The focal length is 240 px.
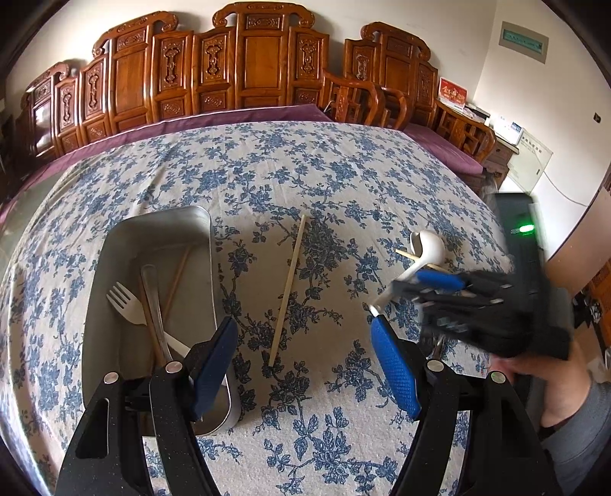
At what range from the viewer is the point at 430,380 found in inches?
2.62

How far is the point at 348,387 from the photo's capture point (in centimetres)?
17.6

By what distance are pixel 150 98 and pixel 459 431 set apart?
148.1cm

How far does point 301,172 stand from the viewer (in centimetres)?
37.8

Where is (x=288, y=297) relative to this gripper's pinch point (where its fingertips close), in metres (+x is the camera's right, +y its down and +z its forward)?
(-0.016, 0.001, 0.094)

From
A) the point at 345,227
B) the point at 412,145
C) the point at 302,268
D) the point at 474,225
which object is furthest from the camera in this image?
the point at 412,145

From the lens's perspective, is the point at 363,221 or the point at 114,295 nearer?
the point at 114,295

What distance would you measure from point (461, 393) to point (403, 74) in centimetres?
161.8

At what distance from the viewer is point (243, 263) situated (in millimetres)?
245

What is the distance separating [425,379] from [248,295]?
183 millimetres

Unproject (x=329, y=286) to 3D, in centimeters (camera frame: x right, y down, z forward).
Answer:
(2.5, 2.7, 24.1)

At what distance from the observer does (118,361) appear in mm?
151

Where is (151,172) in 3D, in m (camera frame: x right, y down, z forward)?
(-0.285, -0.162, 0.346)

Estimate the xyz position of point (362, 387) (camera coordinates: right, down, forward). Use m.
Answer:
(0.049, 0.110, 0.177)

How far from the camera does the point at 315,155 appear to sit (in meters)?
0.430

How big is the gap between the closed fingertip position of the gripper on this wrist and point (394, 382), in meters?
0.063

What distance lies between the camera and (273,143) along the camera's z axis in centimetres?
44.9

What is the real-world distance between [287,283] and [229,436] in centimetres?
15.5

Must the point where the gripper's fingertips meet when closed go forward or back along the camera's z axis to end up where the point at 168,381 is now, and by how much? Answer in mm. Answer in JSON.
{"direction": "back", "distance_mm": 67}

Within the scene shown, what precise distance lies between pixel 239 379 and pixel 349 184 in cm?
32.9

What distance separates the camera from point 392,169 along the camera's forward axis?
0.440 m

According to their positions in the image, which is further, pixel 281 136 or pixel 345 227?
pixel 281 136

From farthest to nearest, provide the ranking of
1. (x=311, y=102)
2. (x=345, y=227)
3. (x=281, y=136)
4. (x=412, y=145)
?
(x=311, y=102), (x=412, y=145), (x=281, y=136), (x=345, y=227)

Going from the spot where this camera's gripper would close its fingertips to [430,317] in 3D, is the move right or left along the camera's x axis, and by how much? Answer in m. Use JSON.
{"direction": "right", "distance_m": 0.090}

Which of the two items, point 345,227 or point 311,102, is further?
point 311,102

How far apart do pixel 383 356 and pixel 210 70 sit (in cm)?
129.5

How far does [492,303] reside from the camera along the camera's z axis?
0.443ft
